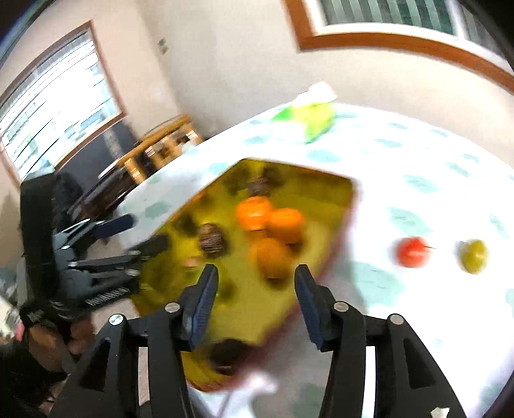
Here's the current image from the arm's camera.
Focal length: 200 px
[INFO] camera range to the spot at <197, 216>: 26.0 cm
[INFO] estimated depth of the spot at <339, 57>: 56.6 cm
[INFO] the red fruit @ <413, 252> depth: 14.0 cm
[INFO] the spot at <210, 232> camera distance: 22.8 cm
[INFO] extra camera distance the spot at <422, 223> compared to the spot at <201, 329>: 10.0 cm
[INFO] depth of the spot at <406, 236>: 17.5 cm
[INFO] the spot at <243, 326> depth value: 16.3 cm
